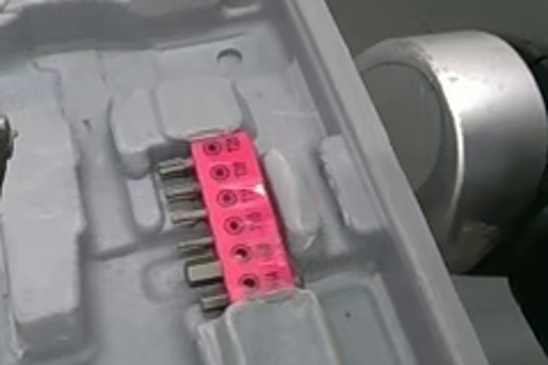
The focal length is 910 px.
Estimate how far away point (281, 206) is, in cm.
22.6
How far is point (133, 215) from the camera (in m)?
0.228
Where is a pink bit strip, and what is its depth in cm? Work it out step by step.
Location: (247, 238)
Endpoints: (209, 223), (273, 206)
Span in pixels = sqrt((273 - 209)^2 + (223 - 206)^2) = 66 px
True span ≈ 1.6 cm
Depth = focal length * true span / span in pixels = 910 * 1.6 / 66 = 22.1 cm
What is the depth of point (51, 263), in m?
0.211
